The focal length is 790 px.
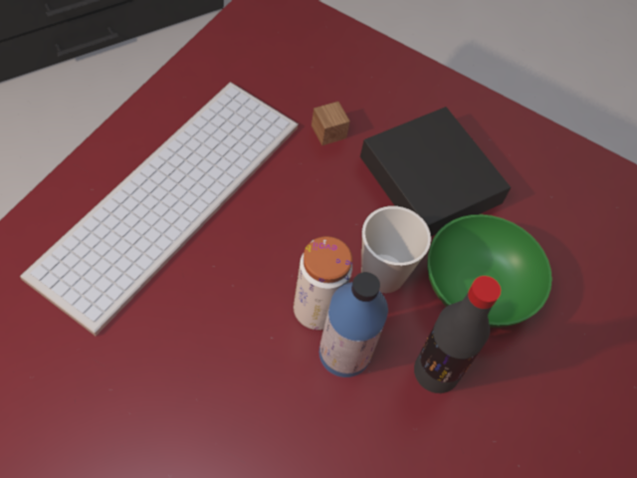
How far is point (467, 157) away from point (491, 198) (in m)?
0.07

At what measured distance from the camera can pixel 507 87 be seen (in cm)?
212.3

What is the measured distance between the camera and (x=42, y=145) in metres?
1.88

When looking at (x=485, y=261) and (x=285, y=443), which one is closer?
(x=285, y=443)

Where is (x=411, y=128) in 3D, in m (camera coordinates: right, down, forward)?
(0.137, -0.162, 1.163)

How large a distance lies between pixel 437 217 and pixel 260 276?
256 millimetres

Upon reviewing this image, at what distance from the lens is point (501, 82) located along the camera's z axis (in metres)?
2.13

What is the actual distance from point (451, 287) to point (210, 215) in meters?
0.35

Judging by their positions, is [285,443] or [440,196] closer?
[285,443]

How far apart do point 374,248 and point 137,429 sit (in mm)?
388

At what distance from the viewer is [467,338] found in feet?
2.85

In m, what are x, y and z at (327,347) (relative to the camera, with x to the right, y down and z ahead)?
(0.012, 0.131, 0.955)

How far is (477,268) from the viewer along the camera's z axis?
1.10 meters

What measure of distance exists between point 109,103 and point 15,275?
1.03 m

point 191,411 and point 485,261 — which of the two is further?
point 485,261

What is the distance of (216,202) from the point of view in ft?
3.61

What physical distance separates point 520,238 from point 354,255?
227 millimetres

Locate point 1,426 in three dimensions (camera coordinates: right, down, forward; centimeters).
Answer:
(-37.5, 22.2, 92.6)

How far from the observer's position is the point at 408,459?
3.126ft

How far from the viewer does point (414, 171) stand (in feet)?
3.68

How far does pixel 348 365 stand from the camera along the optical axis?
96.6 cm
